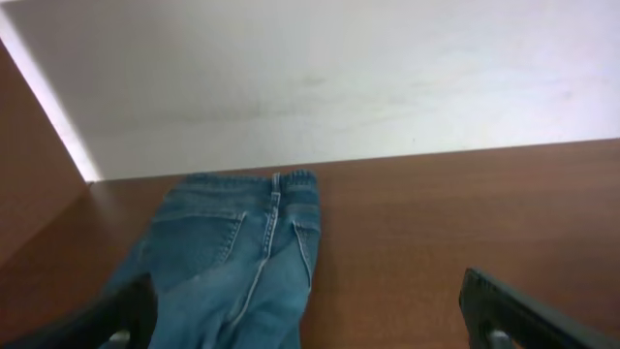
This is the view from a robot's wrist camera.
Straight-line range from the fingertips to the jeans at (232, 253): 31.3 cm.
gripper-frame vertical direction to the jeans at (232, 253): Down.
